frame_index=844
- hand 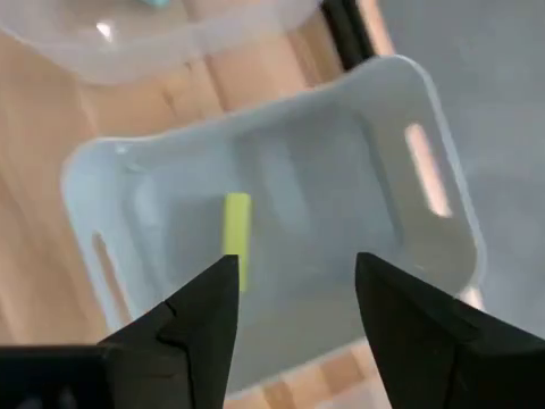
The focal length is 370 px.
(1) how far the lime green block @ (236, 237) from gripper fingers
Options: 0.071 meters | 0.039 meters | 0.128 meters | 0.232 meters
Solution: 0.128 meters
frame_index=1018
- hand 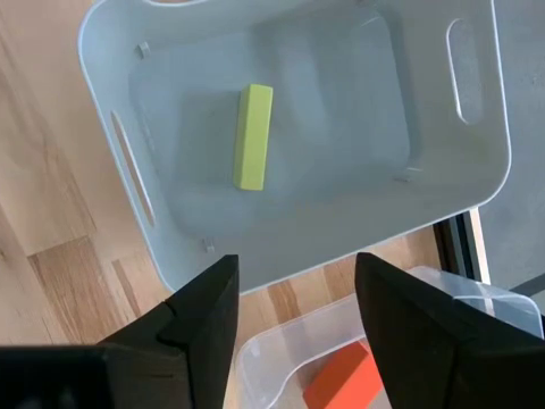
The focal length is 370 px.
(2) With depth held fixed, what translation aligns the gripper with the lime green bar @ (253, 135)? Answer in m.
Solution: left: 0.018 meters; up: 0.018 meters
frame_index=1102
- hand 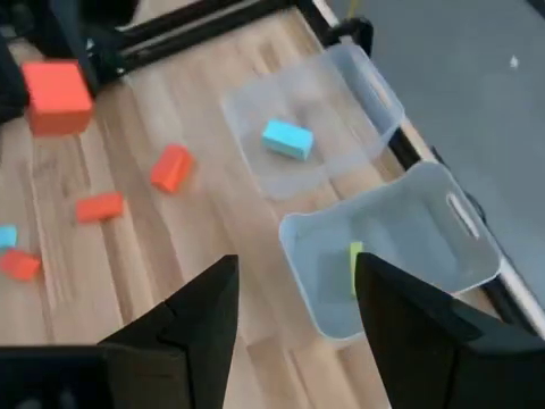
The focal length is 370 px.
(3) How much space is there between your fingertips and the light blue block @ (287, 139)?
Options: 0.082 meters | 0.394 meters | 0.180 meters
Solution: 0.394 meters
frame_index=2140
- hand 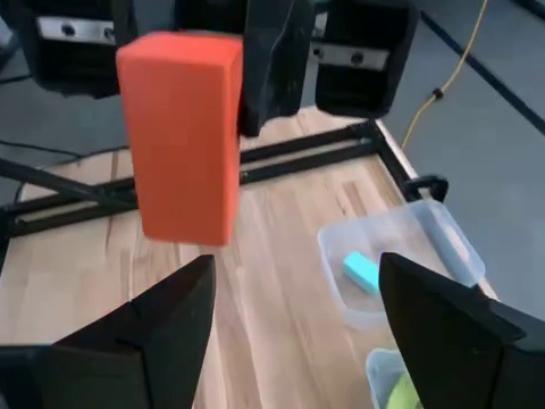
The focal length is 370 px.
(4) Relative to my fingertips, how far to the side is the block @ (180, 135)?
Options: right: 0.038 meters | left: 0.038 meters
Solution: left: 0.038 meters
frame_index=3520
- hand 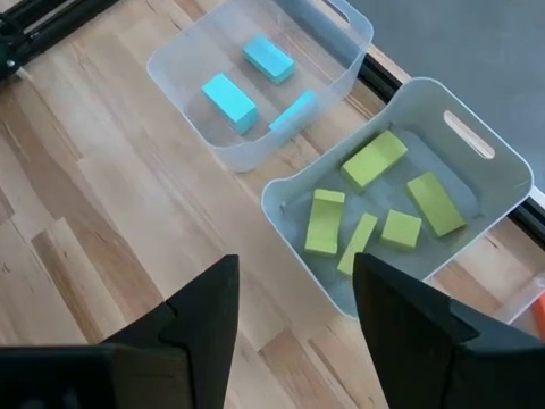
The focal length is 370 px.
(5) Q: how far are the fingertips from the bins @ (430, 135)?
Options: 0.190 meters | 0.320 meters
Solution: 0.320 meters
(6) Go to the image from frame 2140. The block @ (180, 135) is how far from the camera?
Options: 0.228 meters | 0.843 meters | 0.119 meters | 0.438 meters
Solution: 0.119 meters
